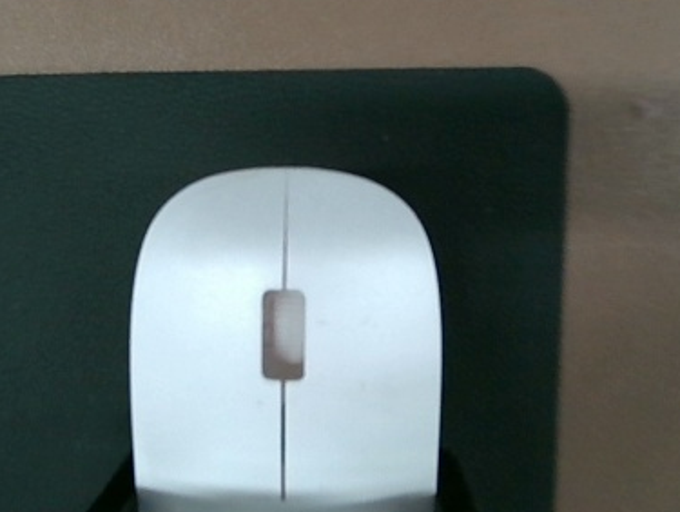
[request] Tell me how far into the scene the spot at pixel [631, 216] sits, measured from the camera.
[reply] 16.7cm
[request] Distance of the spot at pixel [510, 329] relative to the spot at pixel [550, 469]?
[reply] 3.8cm
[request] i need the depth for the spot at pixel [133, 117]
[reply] 16.3cm
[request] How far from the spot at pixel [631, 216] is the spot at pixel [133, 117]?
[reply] 12.0cm
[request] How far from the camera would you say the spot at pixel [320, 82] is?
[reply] 16.1cm
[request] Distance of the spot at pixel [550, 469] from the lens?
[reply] 17.6cm
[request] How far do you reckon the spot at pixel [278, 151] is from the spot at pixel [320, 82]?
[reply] 1.9cm
